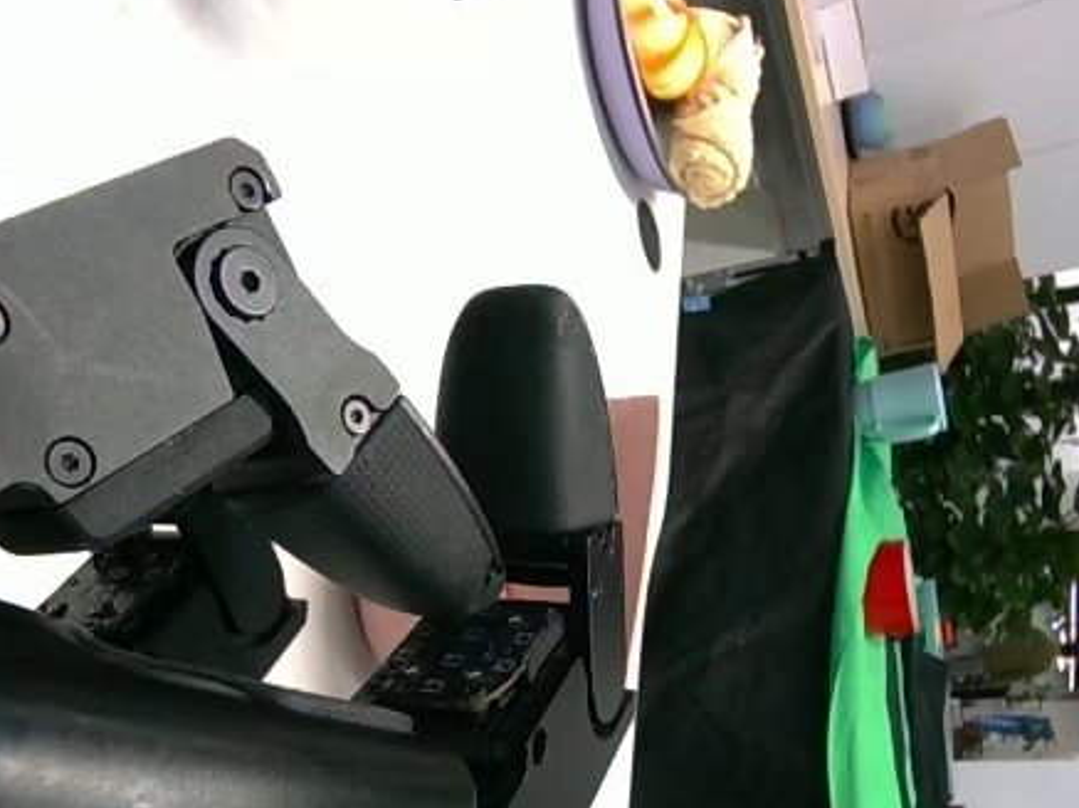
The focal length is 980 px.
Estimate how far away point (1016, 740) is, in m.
4.87
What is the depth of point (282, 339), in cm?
9.1
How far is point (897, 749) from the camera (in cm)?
97.8
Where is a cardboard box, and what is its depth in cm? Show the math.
Position in the image: (929, 206)
Endpoints: (928, 145), (959, 347)
Size in pixels = √((959 - 928)² + (347 - 145)²) = 204 px
Real size ≈ 36.7 cm
Depth = focal length × real size / size in pixels = 980 × 36.7 / 204 = 176.3 cm
